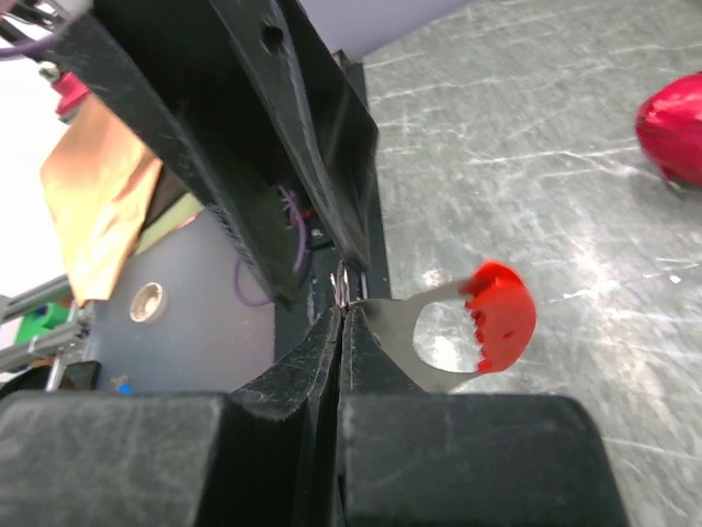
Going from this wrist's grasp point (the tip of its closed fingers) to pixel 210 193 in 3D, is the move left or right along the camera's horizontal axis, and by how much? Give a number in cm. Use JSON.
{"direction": "left", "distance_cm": 4.7}

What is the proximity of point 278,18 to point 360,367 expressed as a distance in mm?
114

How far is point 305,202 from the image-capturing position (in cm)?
59.6

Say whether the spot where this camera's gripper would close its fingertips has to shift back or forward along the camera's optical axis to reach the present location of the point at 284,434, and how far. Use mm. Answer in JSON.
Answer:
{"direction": "back", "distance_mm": 104}

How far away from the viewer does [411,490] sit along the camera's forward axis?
1.17 inches

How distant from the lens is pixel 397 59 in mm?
676

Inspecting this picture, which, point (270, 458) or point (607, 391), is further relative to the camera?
point (607, 391)

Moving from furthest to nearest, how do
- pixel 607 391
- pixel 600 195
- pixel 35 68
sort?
pixel 35 68 → pixel 600 195 → pixel 607 391

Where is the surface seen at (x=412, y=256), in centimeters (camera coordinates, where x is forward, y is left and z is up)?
(49.4, -6.1, 0.6)

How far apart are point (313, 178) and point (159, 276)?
639mm

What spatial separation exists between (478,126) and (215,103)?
43.0 centimetres

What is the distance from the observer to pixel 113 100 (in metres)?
0.149

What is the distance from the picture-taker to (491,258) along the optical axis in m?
0.448

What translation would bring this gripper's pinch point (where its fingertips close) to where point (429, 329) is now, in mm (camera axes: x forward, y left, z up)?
(295, -78, -52)

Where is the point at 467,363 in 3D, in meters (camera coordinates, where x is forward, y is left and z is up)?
(0.409, -0.103, -0.098)

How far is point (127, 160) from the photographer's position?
2.668ft

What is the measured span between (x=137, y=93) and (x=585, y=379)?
0.374 meters

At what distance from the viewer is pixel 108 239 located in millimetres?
745

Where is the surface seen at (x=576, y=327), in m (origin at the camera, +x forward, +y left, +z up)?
(0.380, -0.192, -0.059)

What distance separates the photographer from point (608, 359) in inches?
14.06

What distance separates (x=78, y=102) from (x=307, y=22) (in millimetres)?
1348

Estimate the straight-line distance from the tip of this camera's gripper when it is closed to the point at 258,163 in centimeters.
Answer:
8.9

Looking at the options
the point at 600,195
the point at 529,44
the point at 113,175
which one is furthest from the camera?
the point at 113,175

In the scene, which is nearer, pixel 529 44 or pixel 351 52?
pixel 529 44

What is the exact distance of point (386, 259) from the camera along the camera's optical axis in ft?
1.673

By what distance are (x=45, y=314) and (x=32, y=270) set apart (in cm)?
19.9

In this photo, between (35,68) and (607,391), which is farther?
(35,68)
